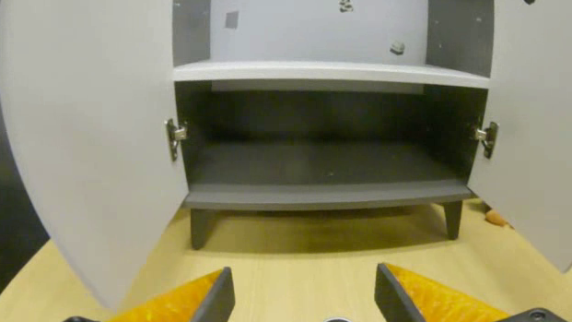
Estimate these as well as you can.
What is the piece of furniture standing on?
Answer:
The cabinet is standing on a light wood-coloured surface.
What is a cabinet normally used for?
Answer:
It is normally used for storing things.
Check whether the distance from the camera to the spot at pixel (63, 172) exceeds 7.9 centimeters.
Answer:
Yep.
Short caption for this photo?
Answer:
Empty grey cabinet with its doors open
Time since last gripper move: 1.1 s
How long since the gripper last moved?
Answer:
The gripper last moved 1.1 s ago.
